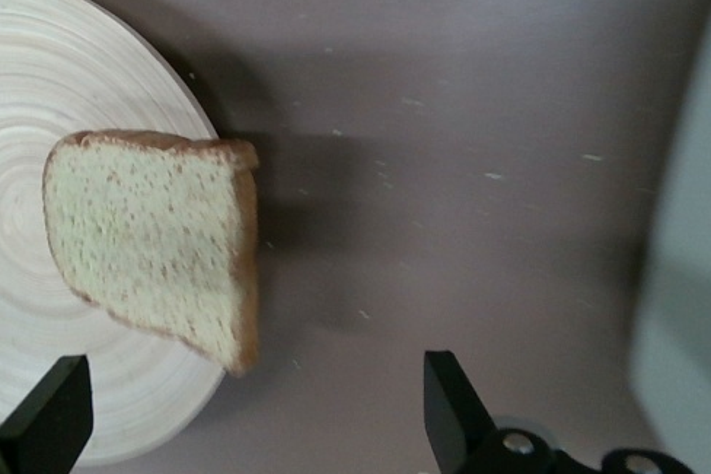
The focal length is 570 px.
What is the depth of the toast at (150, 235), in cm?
32.2
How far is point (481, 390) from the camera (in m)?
0.321
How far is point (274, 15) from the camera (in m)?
0.303
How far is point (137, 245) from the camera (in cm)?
30.8
